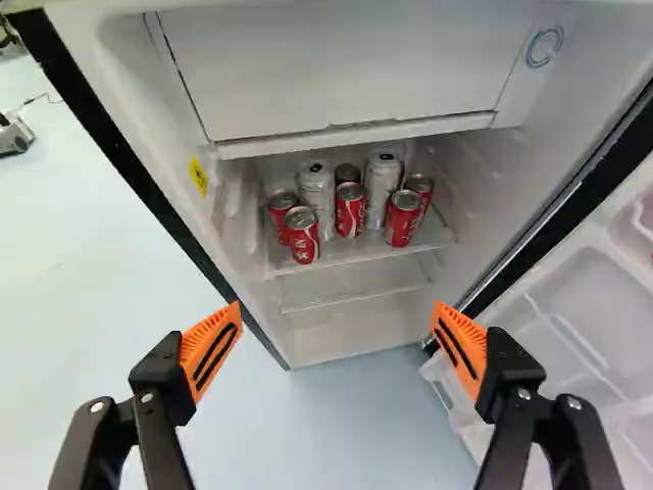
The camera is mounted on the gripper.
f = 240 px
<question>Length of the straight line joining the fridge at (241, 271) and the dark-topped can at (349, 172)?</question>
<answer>Approximately 27.9 cm.</answer>
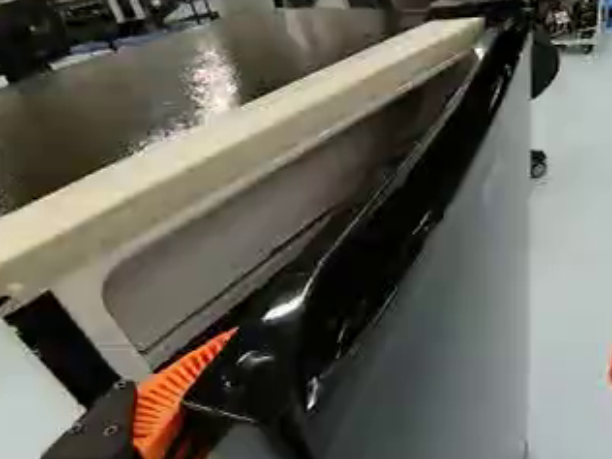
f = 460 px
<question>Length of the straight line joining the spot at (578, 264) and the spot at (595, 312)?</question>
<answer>Approximately 19.1 cm.</answer>
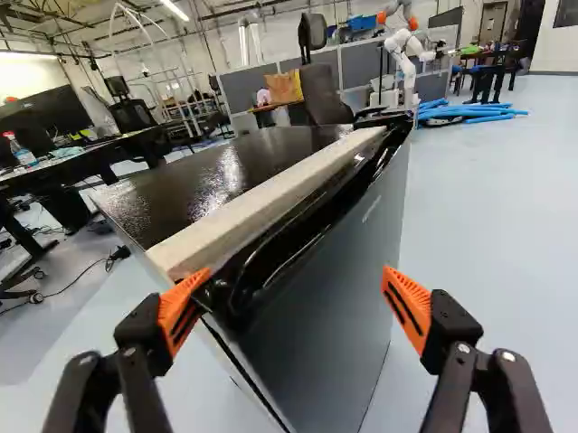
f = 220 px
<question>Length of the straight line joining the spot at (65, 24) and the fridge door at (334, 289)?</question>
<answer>Approximately 822.1 cm.</answer>
